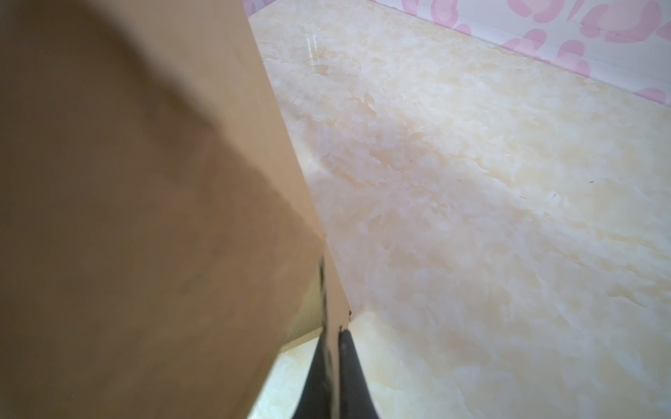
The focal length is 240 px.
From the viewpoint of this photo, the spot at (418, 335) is 220 mm away.
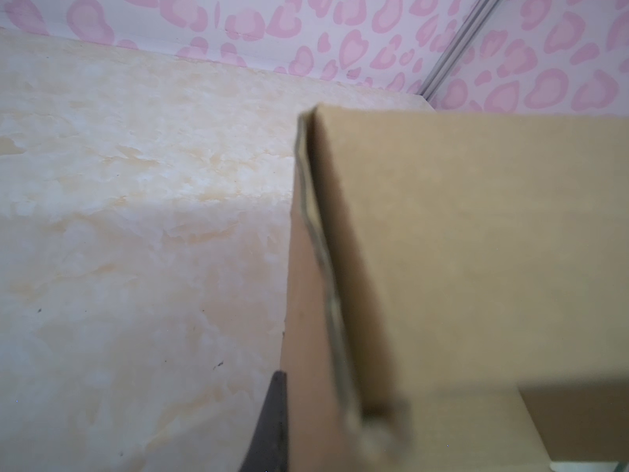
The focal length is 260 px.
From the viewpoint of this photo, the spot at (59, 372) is 173 mm away.
